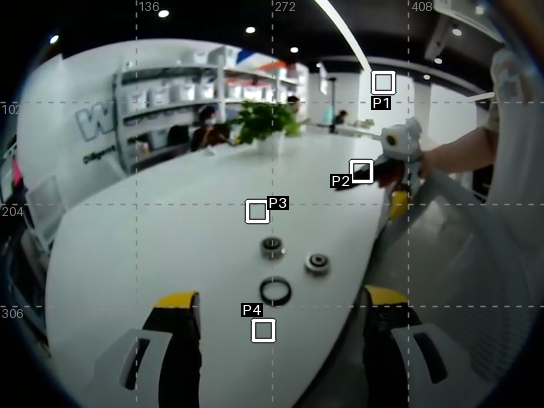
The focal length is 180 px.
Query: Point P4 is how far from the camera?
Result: About 193 mm.
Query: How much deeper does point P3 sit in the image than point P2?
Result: About 120 mm.
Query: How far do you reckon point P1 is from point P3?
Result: About 5615 mm.
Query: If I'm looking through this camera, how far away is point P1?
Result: About 3501 mm.
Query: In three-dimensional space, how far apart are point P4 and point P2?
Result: About 322 mm.
